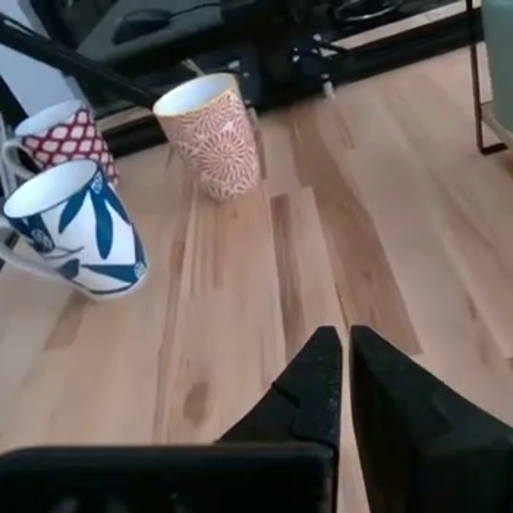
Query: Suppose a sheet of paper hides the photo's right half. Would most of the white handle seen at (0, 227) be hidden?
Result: no
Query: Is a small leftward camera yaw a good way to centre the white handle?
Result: yes
